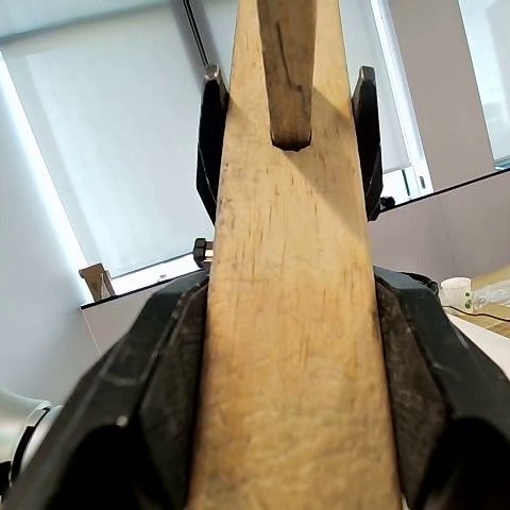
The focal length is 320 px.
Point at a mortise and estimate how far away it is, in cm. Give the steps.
Pixel: (290, 96)
Endpoints: (265, 75), (312, 75)
Size in the image = 312 − 265 = 47 px
Physical size ≈ 1.1 cm
Distance from the camera = focal length × physical size / size in the image = 320 × 1.1 / 47 = 7.5 cm
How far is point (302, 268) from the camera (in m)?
0.079
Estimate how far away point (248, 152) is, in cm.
9.2
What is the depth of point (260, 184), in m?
0.088
